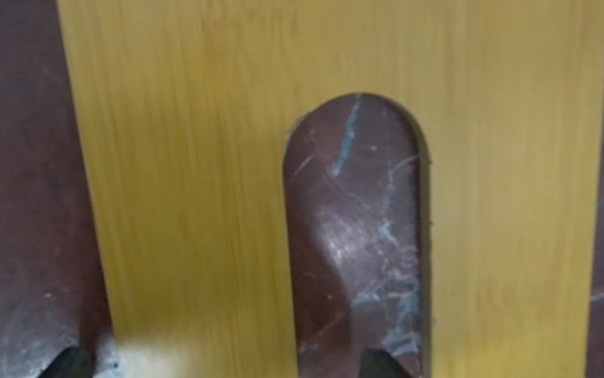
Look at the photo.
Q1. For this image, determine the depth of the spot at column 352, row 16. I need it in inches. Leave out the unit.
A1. 3.5

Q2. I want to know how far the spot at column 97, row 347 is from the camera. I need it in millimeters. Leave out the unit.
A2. 94

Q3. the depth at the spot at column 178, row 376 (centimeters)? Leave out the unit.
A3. 10.1

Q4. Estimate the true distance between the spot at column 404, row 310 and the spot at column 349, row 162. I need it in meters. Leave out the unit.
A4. 0.043

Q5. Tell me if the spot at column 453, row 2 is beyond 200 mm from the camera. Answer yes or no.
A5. No.

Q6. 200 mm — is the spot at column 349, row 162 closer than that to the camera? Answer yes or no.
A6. Yes.

